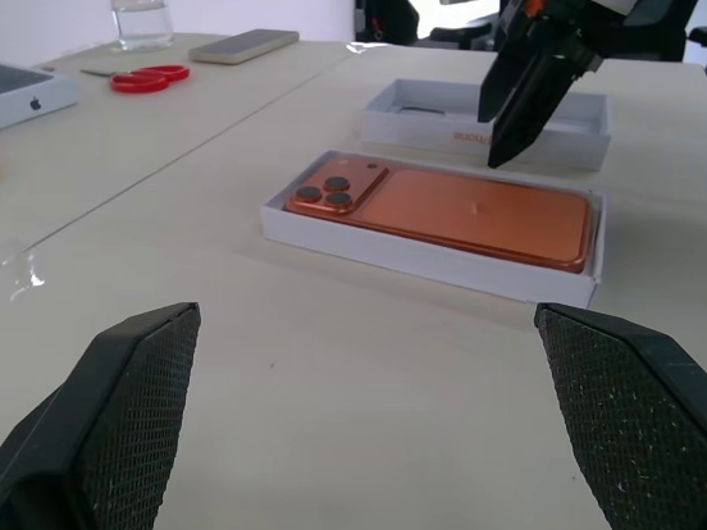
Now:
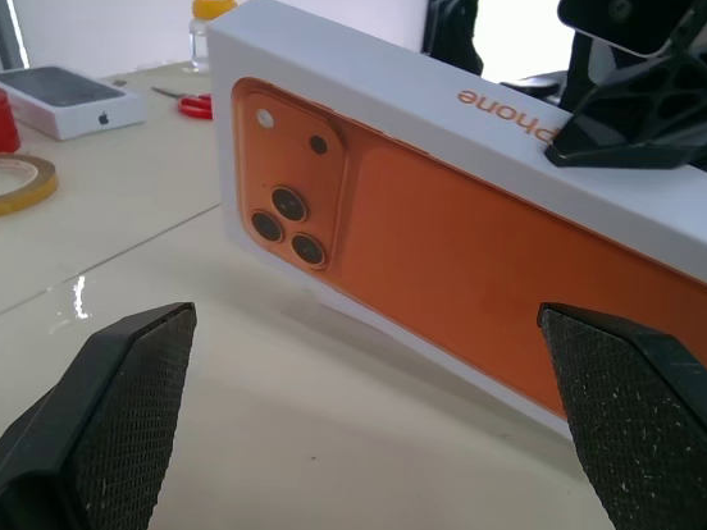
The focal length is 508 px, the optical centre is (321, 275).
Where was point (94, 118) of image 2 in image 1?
[25, 104]
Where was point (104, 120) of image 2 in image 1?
[36, 106]
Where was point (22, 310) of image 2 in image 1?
out of view
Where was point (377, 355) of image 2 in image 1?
[325, 274]
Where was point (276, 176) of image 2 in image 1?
moved
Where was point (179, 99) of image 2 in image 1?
[111, 77]
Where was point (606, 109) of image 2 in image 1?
moved
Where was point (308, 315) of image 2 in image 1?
[257, 250]
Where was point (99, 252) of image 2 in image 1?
[48, 225]
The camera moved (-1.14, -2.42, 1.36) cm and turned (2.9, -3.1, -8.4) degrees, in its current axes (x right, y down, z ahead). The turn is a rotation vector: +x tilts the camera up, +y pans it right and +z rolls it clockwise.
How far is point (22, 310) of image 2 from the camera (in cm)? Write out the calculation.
Match in image 1: out of view, so can't triangulate
Depth by eye ≈ 25.8 cm
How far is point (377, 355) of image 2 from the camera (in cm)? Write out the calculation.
Match in image 1: (325, 274)
Lens distortion: small
Without the rotation = (325, 274) rotated by (-2.9, 3.1, 8.4) degrees = (351, 302)
Disparity in y = 302 − 355 = -53 px
Pixels from centre = 302 − 275 = 27 px
Depth = (focal length × move down − pixels from centre × move ahead) / disparity = (508 × (-2.42) − 27 × 1.36) / (-53) = (-1229.36 − 36.72) / (-53) = -1266.08 / (-53) = 23.9 cm
